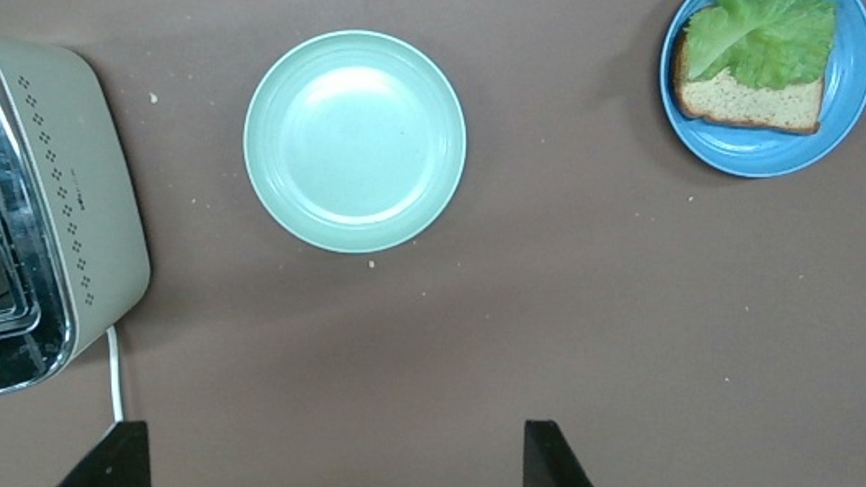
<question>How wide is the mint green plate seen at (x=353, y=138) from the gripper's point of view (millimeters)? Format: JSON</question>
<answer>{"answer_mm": 197}</answer>
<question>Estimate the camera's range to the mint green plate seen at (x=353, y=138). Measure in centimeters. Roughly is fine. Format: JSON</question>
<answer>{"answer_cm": 58}</answer>
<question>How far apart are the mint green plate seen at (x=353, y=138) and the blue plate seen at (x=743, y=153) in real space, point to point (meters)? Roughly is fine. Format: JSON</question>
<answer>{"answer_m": 0.36}</answer>
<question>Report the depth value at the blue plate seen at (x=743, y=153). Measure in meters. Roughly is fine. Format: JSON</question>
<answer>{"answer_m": 0.59}</answer>
